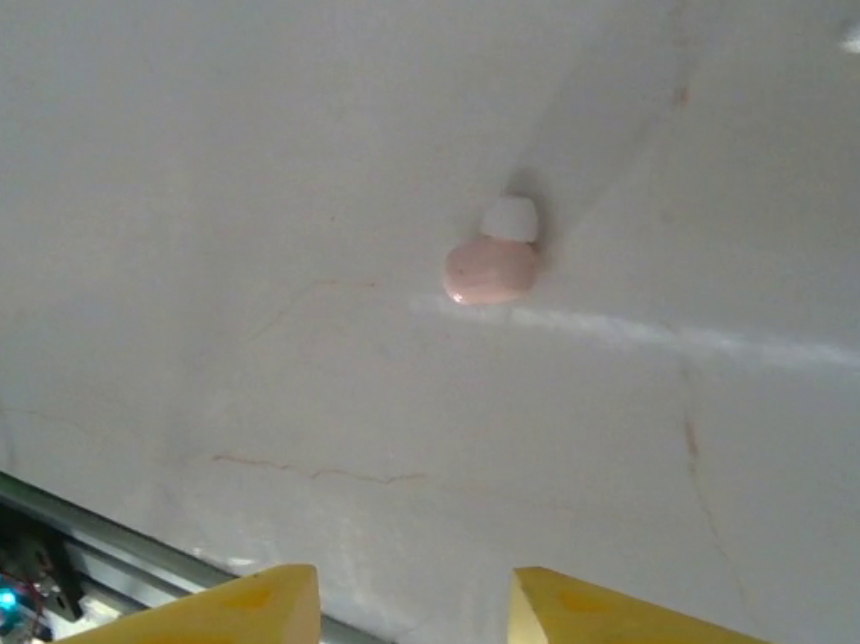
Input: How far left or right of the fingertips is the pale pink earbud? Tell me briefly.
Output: Taken left-right from the claw, the pale pink earbud is located 0.017 m right.
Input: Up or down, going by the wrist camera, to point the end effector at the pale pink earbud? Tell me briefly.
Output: In the gripper's camera frame, the direction toward the pale pink earbud is up.
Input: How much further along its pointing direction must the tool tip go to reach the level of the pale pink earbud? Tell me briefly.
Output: The axial distance from the jaws to the pale pink earbud is 0.072 m.
